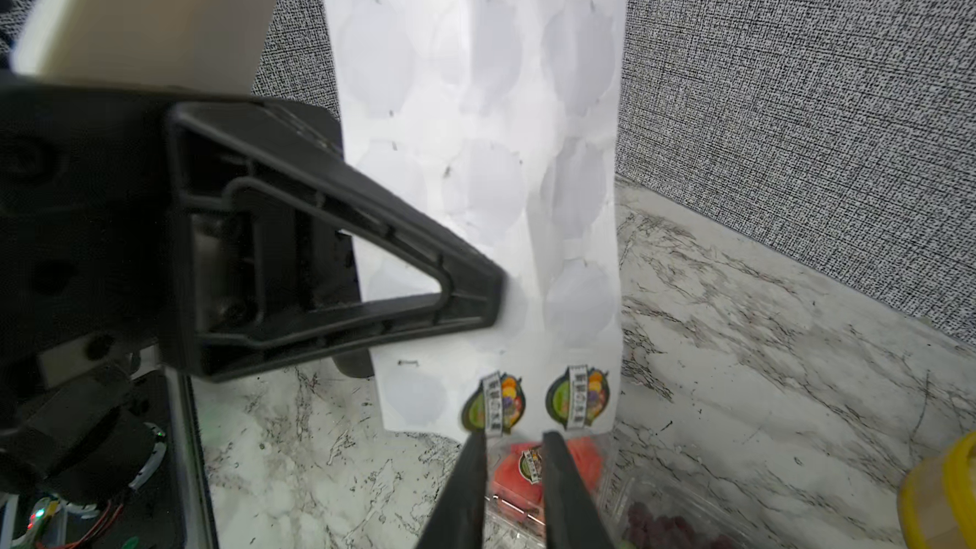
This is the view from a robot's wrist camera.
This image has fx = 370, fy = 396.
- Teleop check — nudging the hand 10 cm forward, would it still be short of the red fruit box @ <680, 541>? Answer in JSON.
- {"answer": false}
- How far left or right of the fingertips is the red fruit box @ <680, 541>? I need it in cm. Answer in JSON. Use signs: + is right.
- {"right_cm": 11.3}
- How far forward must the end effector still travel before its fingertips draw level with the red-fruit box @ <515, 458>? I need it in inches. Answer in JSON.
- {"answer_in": 5.8}
